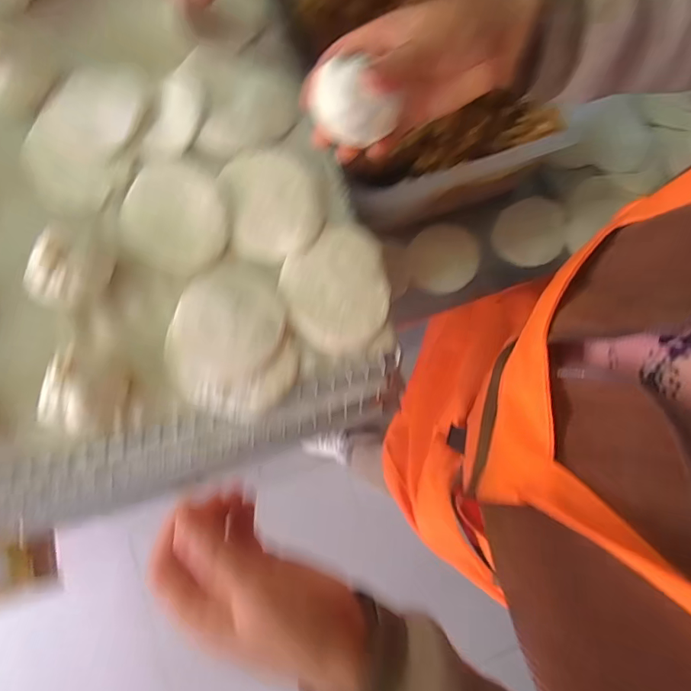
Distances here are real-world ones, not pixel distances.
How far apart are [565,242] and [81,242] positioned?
1.680ft

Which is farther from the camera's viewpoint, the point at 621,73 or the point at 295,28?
the point at 295,28

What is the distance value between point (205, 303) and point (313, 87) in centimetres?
16.8

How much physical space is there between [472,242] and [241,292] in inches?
12.44

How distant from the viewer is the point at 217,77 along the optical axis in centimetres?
39.1

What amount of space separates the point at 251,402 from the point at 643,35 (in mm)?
358

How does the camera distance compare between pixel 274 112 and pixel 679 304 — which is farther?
pixel 274 112

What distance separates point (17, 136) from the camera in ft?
1.268

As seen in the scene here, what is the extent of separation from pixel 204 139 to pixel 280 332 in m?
0.187

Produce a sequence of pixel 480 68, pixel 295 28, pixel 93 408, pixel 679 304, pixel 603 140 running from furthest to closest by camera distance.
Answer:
1. pixel 603 140
2. pixel 295 28
3. pixel 93 408
4. pixel 480 68
5. pixel 679 304

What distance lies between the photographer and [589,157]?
56.9 cm

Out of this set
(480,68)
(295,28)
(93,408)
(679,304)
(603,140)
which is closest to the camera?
(679,304)

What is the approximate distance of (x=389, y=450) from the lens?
0.759 m

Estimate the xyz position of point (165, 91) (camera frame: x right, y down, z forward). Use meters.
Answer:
(-0.155, -0.219, 0.388)

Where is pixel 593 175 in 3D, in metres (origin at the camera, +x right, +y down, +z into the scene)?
(0.310, -0.212, 0.562)

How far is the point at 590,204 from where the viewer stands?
1.804ft

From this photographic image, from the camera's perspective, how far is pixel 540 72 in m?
0.299

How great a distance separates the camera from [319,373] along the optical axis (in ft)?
1.167

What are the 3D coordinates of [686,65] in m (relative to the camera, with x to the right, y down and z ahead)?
(0.229, -0.188, 0.303)

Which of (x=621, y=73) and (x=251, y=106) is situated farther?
(x=251, y=106)

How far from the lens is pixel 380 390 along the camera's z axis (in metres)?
0.366

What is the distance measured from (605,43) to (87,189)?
0.402 metres

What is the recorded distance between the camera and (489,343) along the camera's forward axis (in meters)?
0.610
